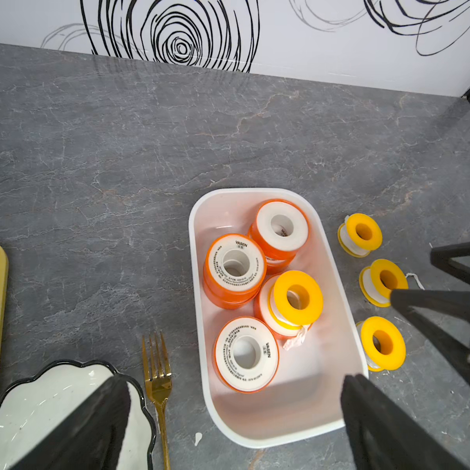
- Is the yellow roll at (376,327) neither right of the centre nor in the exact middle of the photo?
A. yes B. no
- B
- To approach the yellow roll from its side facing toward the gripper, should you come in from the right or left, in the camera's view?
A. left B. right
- A
